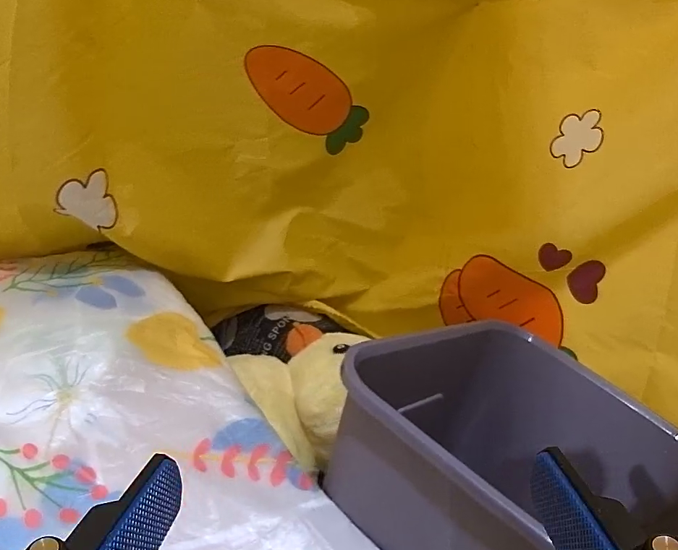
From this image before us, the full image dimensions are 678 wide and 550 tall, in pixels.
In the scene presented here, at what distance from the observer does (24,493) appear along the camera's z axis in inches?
6.86

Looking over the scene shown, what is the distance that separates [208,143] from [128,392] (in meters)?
0.27

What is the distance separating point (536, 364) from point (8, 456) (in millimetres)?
406

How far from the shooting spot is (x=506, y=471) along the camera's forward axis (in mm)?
362

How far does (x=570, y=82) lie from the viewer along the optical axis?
0.39m

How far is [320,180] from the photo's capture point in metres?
0.52

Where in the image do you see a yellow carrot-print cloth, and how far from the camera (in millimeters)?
(362, 94), 481 millimeters

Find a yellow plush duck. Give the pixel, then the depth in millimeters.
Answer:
(304, 383), 398 millimeters

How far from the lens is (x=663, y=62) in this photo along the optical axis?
31.1 cm

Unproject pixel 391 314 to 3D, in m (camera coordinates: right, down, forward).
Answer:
(0.069, 0.050, 0.572)

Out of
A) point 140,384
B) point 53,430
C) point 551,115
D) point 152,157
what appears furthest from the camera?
point 551,115

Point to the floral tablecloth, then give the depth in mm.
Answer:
(72, 397), 242 mm

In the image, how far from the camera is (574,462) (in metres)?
0.32

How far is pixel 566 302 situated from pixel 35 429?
0.50 meters

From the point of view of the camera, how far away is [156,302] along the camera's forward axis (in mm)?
355

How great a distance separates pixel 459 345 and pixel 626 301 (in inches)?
8.55

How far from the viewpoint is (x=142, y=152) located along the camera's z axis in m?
0.36

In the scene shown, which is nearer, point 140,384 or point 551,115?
point 140,384

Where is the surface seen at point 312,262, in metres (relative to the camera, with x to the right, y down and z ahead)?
(-0.032, -0.016, 0.551)

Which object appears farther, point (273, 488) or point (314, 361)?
point (314, 361)
